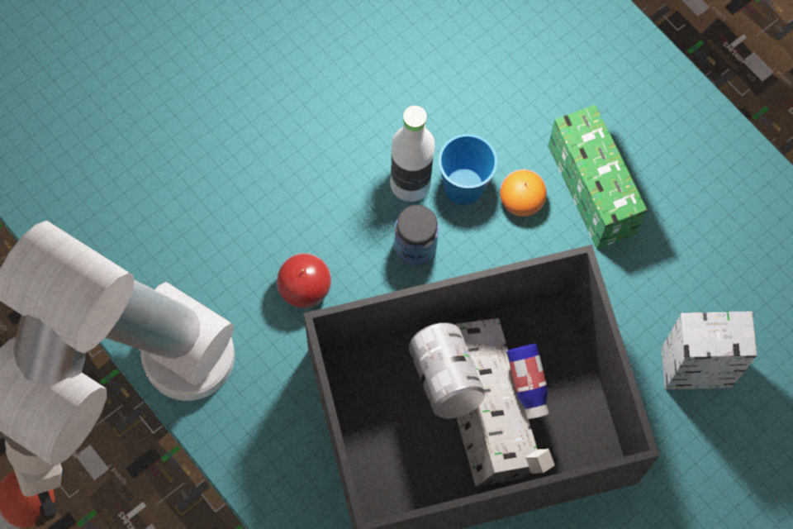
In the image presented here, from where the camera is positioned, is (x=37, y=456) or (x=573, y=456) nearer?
(x=37, y=456)

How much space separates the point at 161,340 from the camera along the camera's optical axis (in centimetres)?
198.3

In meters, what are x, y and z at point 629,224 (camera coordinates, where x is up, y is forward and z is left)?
(0.057, 2.301, -0.334)

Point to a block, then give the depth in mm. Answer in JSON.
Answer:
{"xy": [539, 461], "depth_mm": 2141}

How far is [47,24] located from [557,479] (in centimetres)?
106.0

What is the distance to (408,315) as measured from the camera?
2.23m

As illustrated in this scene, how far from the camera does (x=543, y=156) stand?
7.877 ft

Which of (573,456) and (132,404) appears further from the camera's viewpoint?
(132,404)

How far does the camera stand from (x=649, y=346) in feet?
7.55

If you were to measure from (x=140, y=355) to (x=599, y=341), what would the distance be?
0.65 meters

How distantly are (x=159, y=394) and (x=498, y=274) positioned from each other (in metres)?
0.51

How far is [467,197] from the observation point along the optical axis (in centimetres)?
232.9

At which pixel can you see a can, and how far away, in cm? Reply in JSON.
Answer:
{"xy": [447, 370], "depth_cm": 212.1}

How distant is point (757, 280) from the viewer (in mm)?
2340

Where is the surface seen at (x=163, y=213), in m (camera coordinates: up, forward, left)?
(0.075, 2.359, 0.341)

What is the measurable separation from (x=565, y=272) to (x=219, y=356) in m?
0.49

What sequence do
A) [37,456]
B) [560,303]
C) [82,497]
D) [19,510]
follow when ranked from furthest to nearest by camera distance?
[82,497], [560,303], [19,510], [37,456]

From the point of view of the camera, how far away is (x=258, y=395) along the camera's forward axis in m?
2.27

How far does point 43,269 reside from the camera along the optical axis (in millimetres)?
1648
